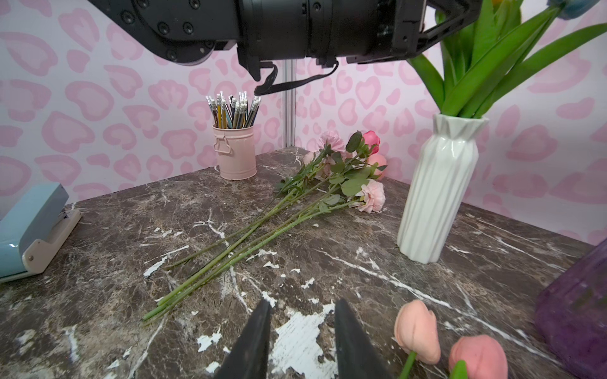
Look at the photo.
In this wrist-cam shot, is the pink cup @ (235, 153) right of the fingers? Reply YES or NO. NO.
Tool tip moves 21cm along its heading. Still short of the pink cup @ (235, 153) afterwards? Reply YES or NO. YES.
